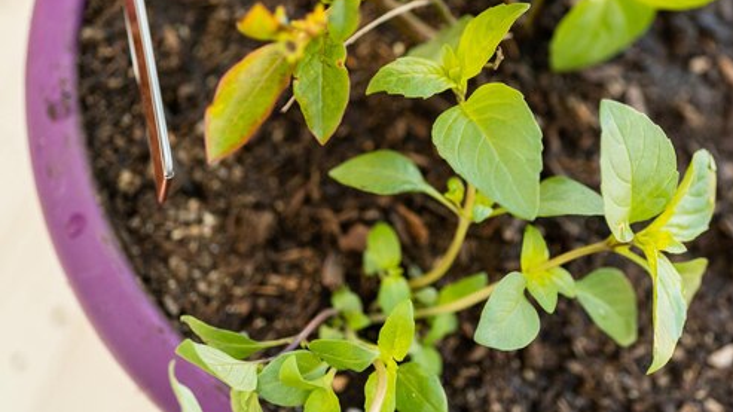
Q1. What is the real-world size of the green leaf seen at (634,167) at its longest?
a) 4.2 centimeters
b) 2.1 centimeters
c) 17.9 centimeters
d) 8.7 centimeters
A1. a) 4.2 centimeters

Q2. What is the distance between the camera and the green leaf seen at (634,167)?
a) 25.8 centimeters
b) 48.8 centimeters
c) 174.3 centimeters
d) 92.2 centimeters
A2. b) 48.8 centimeters

Q3. Tell me the width of the green leaf seen at (634,167) in the real world.
a) 3.8 centimeters
b) 2.3 centimeters
A3. b) 2.3 centimeters

Q4. depth from camera for the metal plant marker seen at (147,75)
a) 29.0 centimeters
b) 52.2 centimeters
A4. b) 52.2 centimeters

